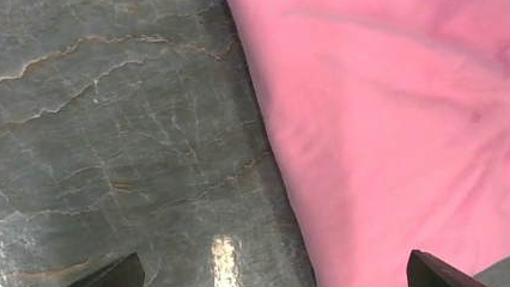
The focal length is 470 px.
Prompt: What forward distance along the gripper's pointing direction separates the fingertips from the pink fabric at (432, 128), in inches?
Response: about 5 in

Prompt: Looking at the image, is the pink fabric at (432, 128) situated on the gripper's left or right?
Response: right

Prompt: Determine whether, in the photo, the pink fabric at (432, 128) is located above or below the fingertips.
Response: above

